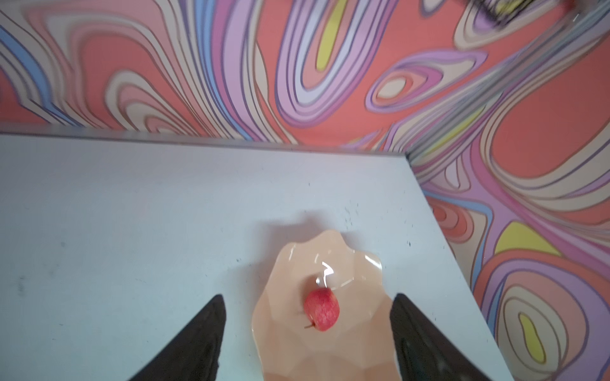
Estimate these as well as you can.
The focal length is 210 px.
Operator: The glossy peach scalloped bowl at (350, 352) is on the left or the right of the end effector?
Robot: right
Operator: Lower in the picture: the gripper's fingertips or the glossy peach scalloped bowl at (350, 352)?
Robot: the glossy peach scalloped bowl at (350, 352)
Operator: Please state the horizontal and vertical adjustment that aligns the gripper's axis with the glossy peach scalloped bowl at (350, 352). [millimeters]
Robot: 74 millimeters right, 292 millimeters down
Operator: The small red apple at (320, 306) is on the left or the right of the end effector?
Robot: right
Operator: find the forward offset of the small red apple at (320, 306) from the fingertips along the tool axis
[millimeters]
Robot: roughly 147 millimeters
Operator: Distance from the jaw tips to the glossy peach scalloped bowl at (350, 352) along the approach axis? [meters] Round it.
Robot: roughly 0.13 meters
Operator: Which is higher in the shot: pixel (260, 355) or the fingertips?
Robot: the fingertips
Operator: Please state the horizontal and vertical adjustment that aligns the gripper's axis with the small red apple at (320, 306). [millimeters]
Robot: 24 millimeters right, 201 millimeters down
